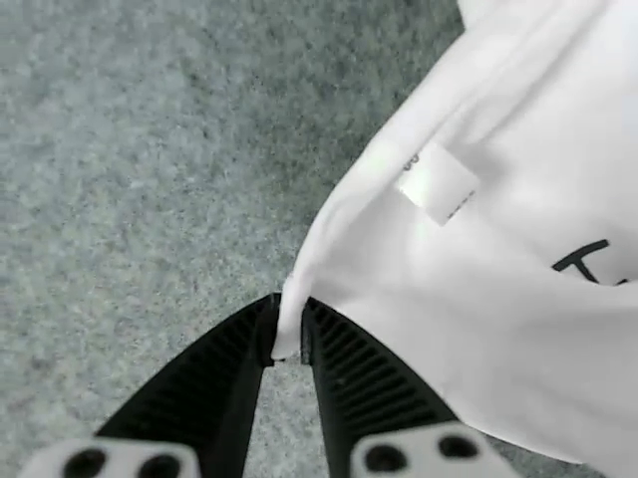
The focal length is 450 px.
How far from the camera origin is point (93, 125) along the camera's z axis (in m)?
0.142

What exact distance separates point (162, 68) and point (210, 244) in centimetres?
5.6

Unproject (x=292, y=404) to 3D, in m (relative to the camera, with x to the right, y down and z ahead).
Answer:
(-0.005, 0.061, 0.162)

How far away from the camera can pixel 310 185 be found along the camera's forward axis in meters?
0.142

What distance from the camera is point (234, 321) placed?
115mm

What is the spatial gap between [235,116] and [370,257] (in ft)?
0.197

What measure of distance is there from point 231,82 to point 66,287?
91mm

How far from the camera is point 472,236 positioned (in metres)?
0.136

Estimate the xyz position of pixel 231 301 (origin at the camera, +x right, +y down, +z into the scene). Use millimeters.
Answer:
(-26, 23, 154)

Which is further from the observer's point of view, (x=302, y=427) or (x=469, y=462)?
(x=302, y=427)

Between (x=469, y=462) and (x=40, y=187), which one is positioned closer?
(x=469, y=462)

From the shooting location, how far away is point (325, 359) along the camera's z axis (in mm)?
105

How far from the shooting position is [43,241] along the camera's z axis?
15.3 cm

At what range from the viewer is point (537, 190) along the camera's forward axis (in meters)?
0.130

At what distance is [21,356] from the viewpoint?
165 mm

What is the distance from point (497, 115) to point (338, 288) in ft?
0.223
